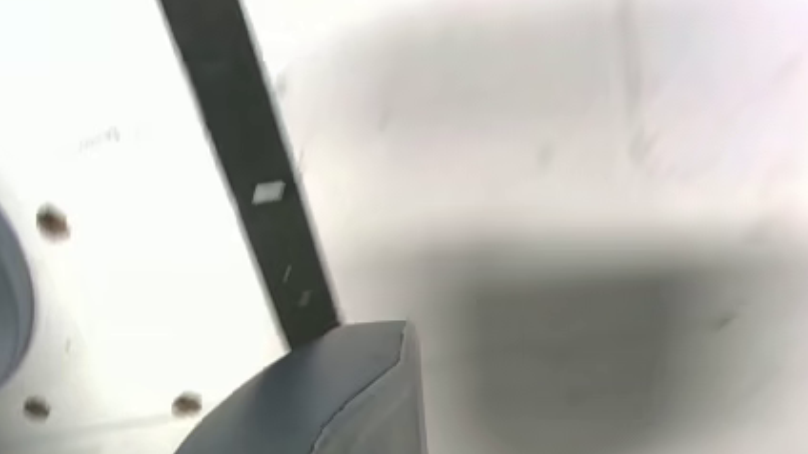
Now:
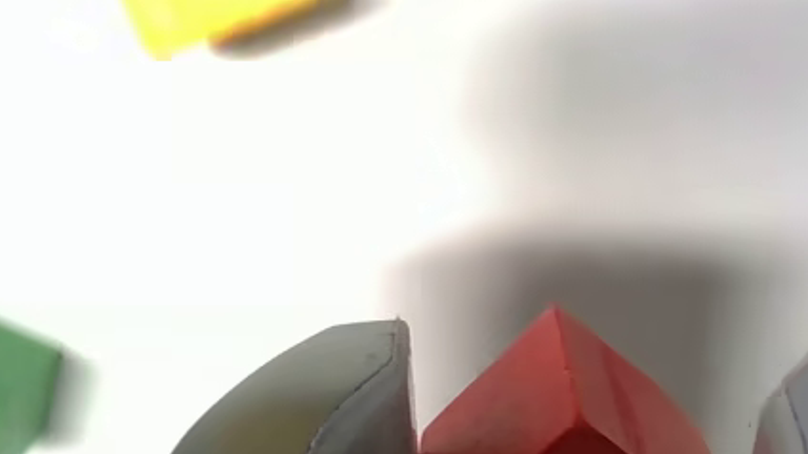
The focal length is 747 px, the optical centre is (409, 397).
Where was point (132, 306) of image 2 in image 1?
out of view
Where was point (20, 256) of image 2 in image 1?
out of view
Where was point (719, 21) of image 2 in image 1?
out of view
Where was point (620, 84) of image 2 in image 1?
out of view
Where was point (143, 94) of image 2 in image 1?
out of view
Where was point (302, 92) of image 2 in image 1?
out of view
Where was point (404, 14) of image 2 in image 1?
out of view
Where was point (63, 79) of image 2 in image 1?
out of view
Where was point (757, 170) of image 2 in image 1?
out of view
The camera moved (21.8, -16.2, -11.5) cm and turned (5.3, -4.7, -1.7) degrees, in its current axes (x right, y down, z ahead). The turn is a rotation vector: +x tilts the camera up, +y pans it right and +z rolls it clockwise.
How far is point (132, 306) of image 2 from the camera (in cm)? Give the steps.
Match in image 1: out of view, so can't triangulate
Estimated depth: about 22.7 cm
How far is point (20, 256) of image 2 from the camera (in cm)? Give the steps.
Match in image 1: out of view, so can't triangulate
Estimated depth: about 22.1 cm
